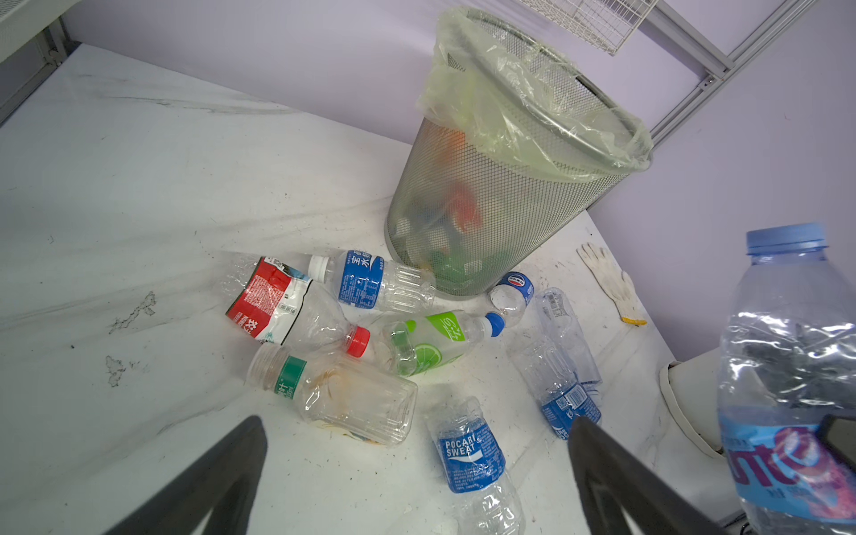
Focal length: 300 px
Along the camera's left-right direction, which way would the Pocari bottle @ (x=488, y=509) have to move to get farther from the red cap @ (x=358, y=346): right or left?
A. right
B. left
A. right
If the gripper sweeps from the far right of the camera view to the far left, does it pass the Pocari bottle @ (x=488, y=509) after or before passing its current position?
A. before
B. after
A. before
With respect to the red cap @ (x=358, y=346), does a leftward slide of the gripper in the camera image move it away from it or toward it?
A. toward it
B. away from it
A. toward it
